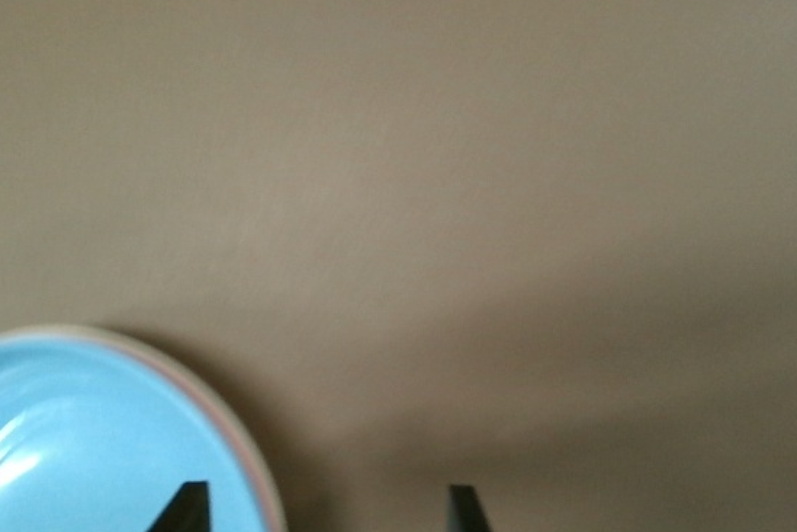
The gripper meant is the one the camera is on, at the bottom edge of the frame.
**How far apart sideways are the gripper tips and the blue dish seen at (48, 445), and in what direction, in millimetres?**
Around 141 millimetres to the left.

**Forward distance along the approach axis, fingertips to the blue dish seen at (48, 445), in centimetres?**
Approximately 10.1 centimetres.

